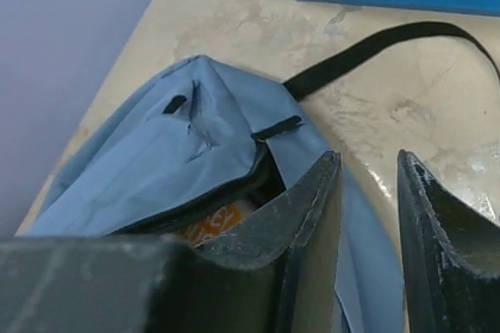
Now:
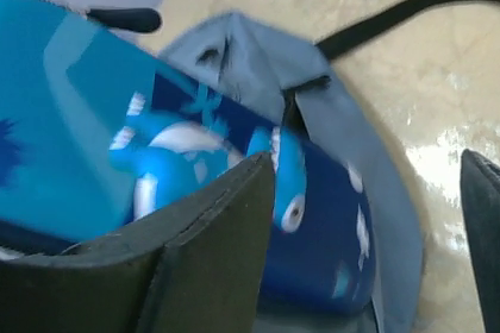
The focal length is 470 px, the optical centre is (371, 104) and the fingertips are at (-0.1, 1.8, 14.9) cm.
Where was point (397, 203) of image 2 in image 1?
[373, 239]
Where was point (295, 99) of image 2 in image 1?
[267, 142]
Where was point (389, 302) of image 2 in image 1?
out of view
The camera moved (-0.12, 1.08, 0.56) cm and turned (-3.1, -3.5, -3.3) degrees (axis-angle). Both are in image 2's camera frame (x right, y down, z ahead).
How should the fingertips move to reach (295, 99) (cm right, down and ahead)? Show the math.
Match in image 1: (267, 142)
Lens distortion: small, but there's too little parallax to triangulate reliably
Estimated depth ≈ 38.5 cm
Right of the camera = (x - centre x) × depth / focal length = (295 - 371) × 38.5 / 470 = -6.2 cm
Down from the camera = (y - centre y) × depth / focal length = (99 - 104) × 38.5 / 470 = -0.4 cm
Offset = (right, down, depth) - fingertips = (-6.2, -0.4, 38.5) - (-0.1, 1.8, 14.9) = (-6.1, -2.2, 23.6) cm
Between the fingers? no
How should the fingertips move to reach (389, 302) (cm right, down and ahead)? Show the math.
Match in image 1: out of view, so can't triangulate
Estimated depth ≈ 34.8 cm
Right of the camera ≈ 1.4 cm
Down from the camera ≈ 14.8 cm
Offset = (right, down, depth) - fingertips = (1.4, 14.8, 34.8) - (-0.1, 1.8, 14.9) = (1.5, 13.0, 19.9) cm
Between the fingers? no
